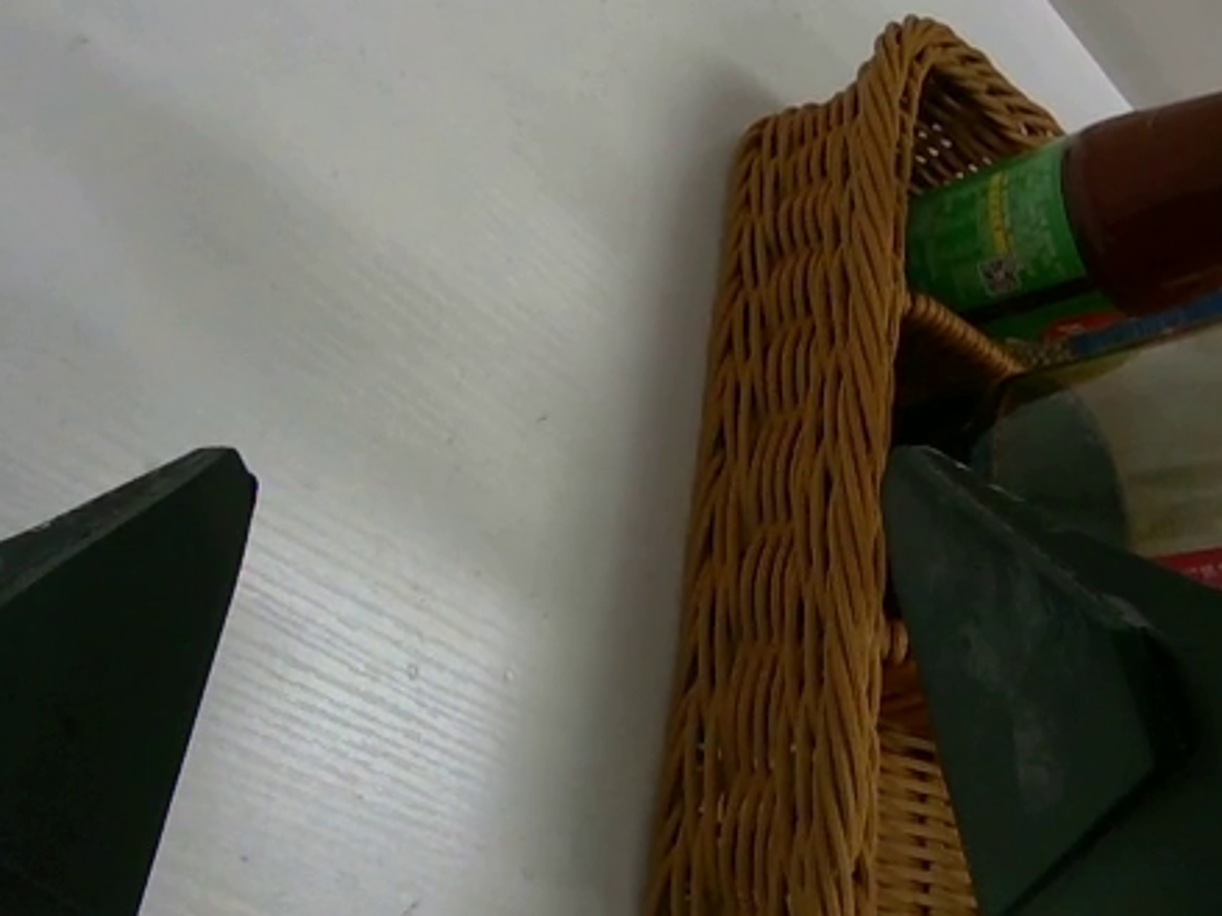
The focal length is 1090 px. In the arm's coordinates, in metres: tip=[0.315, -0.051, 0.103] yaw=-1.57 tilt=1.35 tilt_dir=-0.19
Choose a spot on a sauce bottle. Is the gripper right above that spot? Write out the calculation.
Sauce bottle: pixel (1203, 185)
Going straight down, the gripper lands at: (273, 572)
Error right in the picture: about 0.161 m
Error up in the picture: about 0.092 m
Picture right, in the arm's axes = (cos(yaw), sin(yaw)) = (cos(-1.57), sin(-1.57)) = (0.001, -1.000)
Picture up, in the arm's axes = (-sin(yaw), cos(yaw)) = (1.000, 0.001)
Move = error right * picture right + error up * picture up = 0.161 * (0.001, -1.000) + 0.092 * (1.000, 0.001) = (0.092, -0.161) m
Target = tip + move = (0.315, -0.051) + (0.092, -0.161) = (0.407, -0.212) m
Distance to move = sqrt(0.092^2 + (-0.161)^2) = 0.185 m
Lined up (within 0.02 m)? 0.185 >= 0.02, so no
